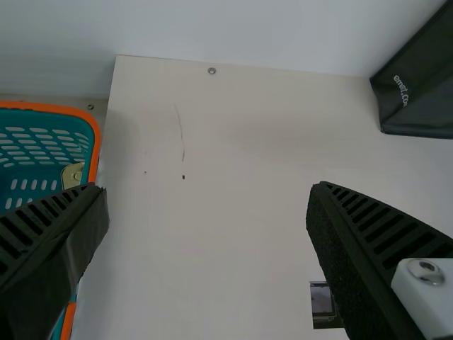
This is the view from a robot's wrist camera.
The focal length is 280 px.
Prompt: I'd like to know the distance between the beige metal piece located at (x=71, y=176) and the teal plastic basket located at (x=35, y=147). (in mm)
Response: Around 73 mm.

